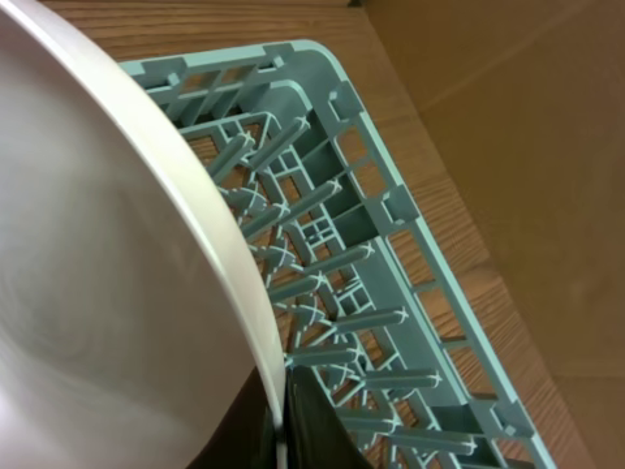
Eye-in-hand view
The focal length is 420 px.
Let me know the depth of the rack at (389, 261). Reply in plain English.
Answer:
The distance between the lens and the rack at (389, 261) is 36.1 centimeters.
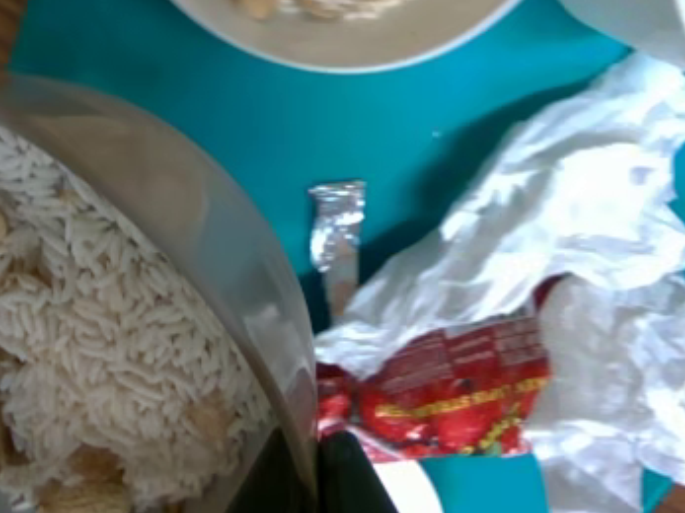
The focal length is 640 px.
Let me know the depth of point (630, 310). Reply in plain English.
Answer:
The distance between the lens and point (630, 310) is 21.2 centimeters.
